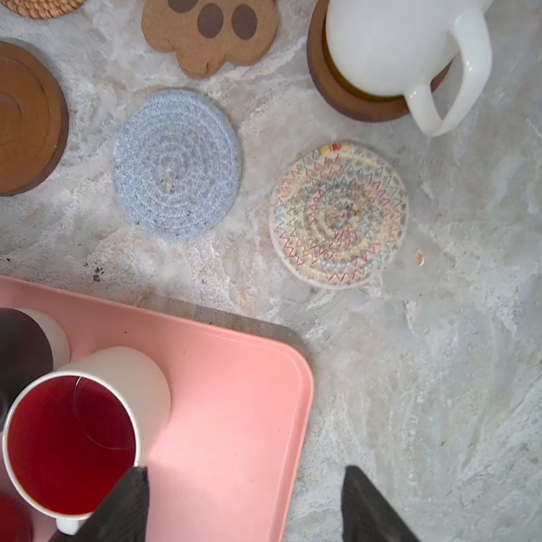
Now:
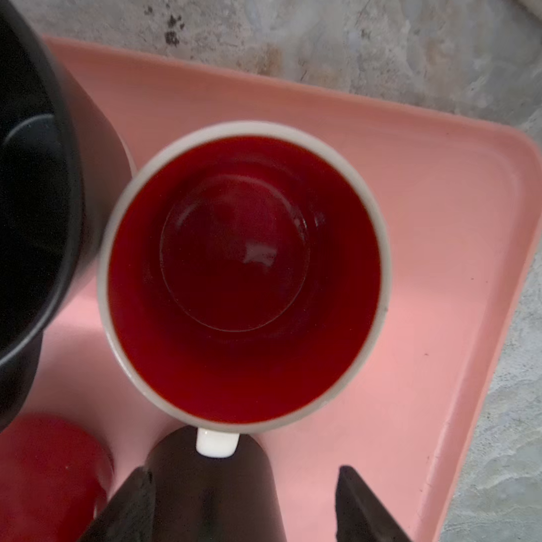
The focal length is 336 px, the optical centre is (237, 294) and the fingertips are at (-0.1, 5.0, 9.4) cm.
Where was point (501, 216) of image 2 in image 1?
[292, 390]
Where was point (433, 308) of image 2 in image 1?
[253, 447]
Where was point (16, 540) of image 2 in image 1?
out of view
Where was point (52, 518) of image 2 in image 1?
out of view
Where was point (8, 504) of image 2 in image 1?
out of view
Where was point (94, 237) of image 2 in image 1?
[1, 409]
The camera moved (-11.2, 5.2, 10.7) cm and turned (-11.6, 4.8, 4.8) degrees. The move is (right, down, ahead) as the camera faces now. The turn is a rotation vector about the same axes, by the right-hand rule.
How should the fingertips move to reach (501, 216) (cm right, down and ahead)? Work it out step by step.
Match in image 1: (292, 390)
Lens distortion: small
Without the rotation = (292, 390) rotated by (11.6, -4.8, -4.8) degrees = (267, 315)
Disparity in x = 267 - 501 = -234 px
Pixels from centre = 267 - 237 = 30 px
Depth = (focal length × move right - pixels from centre × move ahead) / disparity = (336 × (-11.2) - 30 × 10.7) / (-234) = (-3763.2 - 321) / (-234) = -4084.2 / (-234) = 17.5 cm
Right of the camera ≈ 13.8 cm
Down from the camera ≈ -3.8 cm
Offset = (right, down, depth) - fingertips = (13.8, -3.8, 17.5) - (-0.1, 5.0, 9.4) = (13.9, -8.8, 8.1) cm
Between the fingers? no
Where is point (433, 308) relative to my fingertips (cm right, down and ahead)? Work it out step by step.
Match in image 1: (253, 447)
Lens distortion: small
Without the rotation = (253, 447) rotated by (11.6, -4.8, -4.8) degrees = (234, 370)
Disparity in x = 234 - 433 = -199 px
Pixels from centre = 234 - 237 = -3 px
Depth = (focal length × move right - pixels from centre × move ahead) / disparity = (336 × (-11.2) - (-3) × 10.7) / (-199) = (-3763.2 - (-32.1)) / (-199) = -3731.1 / (-199) = 18.7 cm
Right of the camera = (x - centre x) × depth / focal length = (433 - 237) × 18.7 / 336 = 10.9 cm
Down from the camera = (y - centre y) × depth / focal length = (308 - 294) × 18.7 / 336 = 0.8 cm
Offset = (right, down, depth) - fingertips = (10.9, 0.8, 18.7) - (-0.1, 5.0, 9.4) = (11.0, -4.2, 9.3) cm
Between the fingers? no
